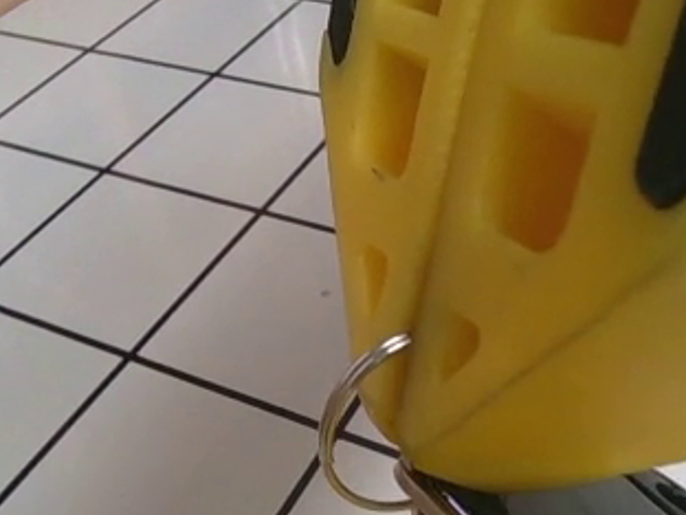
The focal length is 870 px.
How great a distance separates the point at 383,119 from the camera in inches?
3.06

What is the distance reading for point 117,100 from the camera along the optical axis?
52.3cm

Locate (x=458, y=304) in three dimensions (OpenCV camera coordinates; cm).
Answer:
(0.9, 0.4, 6.5)

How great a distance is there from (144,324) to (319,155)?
0.133 metres

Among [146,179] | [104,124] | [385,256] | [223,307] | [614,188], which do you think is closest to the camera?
[614,188]

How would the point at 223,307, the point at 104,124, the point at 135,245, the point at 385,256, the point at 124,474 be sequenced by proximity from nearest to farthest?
the point at 385,256
the point at 124,474
the point at 223,307
the point at 135,245
the point at 104,124

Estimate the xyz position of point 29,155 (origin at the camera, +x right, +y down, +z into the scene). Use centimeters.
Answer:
(-17.0, -5.5, 49.3)

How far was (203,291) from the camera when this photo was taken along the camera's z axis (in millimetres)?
388

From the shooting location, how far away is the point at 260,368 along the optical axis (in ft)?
1.146

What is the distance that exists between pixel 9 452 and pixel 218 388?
0.268 feet

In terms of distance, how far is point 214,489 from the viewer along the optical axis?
30.9 cm

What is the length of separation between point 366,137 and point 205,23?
0.532 meters

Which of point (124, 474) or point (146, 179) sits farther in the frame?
point (146, 179)

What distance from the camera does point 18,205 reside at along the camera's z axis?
458 millimetres

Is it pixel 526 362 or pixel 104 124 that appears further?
pixel 104 124

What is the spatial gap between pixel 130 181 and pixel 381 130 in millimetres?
399

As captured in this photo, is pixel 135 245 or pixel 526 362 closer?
pixel 526 362

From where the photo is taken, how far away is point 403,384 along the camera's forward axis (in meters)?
0.072

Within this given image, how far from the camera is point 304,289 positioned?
0.380 meters

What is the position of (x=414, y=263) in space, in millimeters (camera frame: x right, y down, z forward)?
(6, 0, 70)

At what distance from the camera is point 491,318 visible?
0.200 feet

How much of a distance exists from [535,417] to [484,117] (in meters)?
0.022
